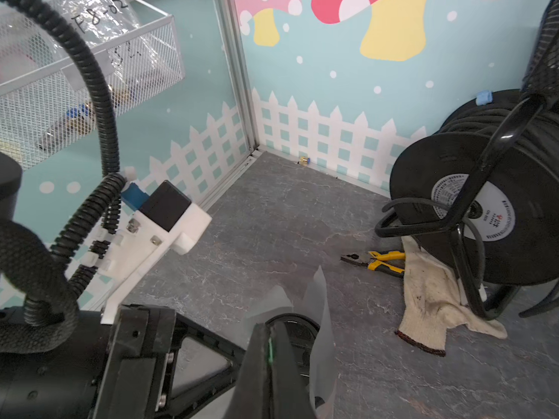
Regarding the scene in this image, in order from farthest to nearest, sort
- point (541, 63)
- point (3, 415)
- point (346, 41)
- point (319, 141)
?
1. point (319, 141)
2. point (346, 41)
3. point (541, 63)
4. point (3, 415)

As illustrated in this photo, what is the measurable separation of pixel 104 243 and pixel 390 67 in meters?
0.52

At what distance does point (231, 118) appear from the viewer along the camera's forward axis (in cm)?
71.5

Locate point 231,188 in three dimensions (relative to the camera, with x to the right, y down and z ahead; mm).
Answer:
(-129, -53, 674)

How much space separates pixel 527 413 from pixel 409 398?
0.15 m

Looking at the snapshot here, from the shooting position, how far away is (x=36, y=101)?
0.25 m

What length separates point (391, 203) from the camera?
1.453 ft

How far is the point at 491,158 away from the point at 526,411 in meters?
0.34

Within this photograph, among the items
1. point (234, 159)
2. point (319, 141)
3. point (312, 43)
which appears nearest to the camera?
point (312, 43)

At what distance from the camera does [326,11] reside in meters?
0.47

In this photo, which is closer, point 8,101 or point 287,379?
point 287,379

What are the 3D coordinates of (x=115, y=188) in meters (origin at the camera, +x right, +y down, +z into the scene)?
(-0.095, -0.011, 0.143)

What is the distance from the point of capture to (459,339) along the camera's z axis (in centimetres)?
42.1

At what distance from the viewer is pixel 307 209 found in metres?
0.61

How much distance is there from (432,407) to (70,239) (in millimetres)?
473

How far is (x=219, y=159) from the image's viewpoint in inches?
28.79

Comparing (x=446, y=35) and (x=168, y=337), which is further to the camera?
(x=446, y=35)

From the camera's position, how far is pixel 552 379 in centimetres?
38.3

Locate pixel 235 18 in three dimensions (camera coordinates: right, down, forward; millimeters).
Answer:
(-102, -415, 570)

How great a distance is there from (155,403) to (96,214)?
94 mm

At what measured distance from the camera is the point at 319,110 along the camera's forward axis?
0.61m

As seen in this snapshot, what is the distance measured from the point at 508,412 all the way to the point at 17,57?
769 millimetres

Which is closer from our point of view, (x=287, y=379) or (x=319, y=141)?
(x=287, y=379)
